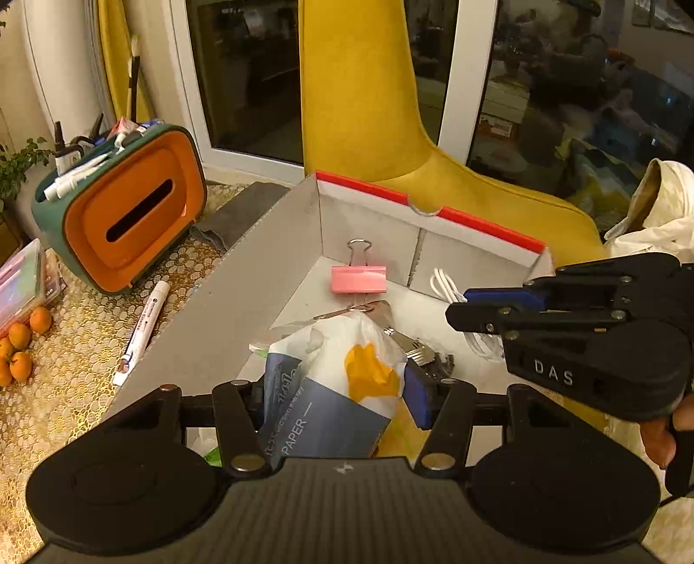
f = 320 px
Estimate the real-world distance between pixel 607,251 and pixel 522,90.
22.5 inches

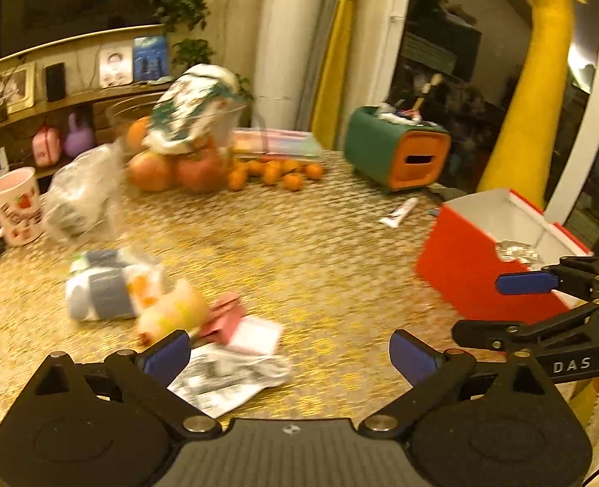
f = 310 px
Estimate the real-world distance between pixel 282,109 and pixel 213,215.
54.9 inches

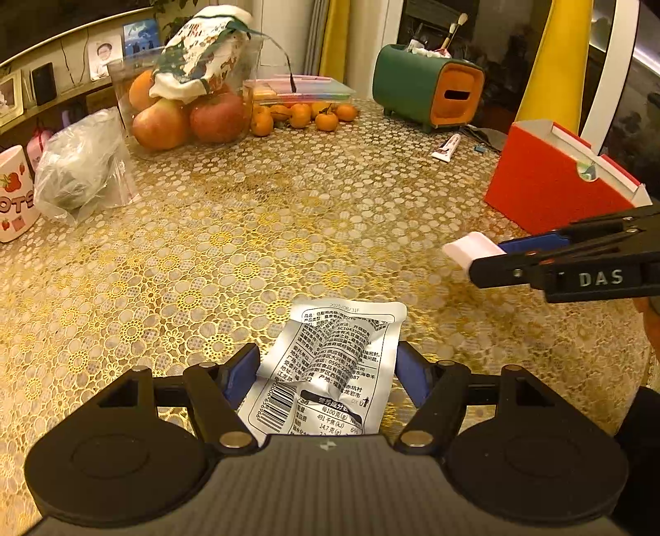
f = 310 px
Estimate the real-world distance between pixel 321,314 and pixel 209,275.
4.2 inches

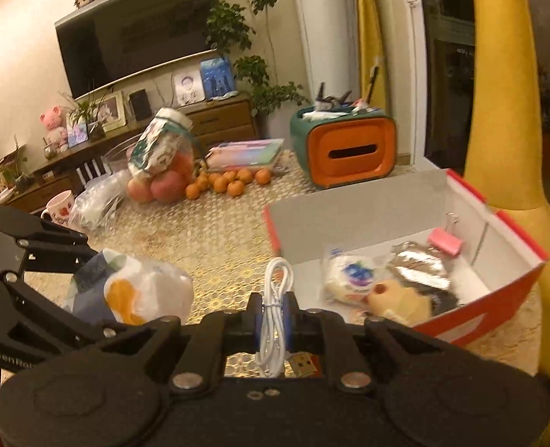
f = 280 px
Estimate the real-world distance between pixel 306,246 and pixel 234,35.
63.4 inches

